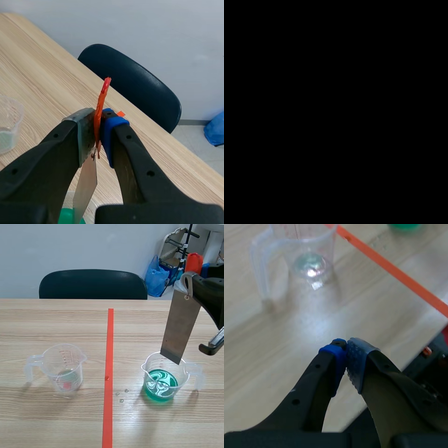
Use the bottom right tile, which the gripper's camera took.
Operator: How do the point at column 415, row 407 and the point at column 259, row 350 compare, which is closer to the camera?
Robot: The point at column 415, row 407
Operator: Using depth, how far is the point at column 380, row 236 from the point at column 445, row 341? Measure in millimetres.
Robot: About 225 mm
Operator: Which is the closer of the two, the point at column 267, row 233 or the point at column 241, row 258?
Robot: The point at column 267, row 233
Operator: How much more distant than the point at column 238, row 387 is the point at column 445, row 341? Measure in millimetres.
Robot: About 72 mm
Operator: What's the range from the camera to the point at column 380, row 236? Measure in millimetres.
Robot: About 349 mm
Operator: how far the point at column 238, row 387 from the point at column 241, row 258
Measure in millimetres.
Robot: About 223 mm
Operator: Q: distance between the point at column 415, row 407 and the point at column 267, row 233? Measure in millimetres.
Robot: About 249 mm
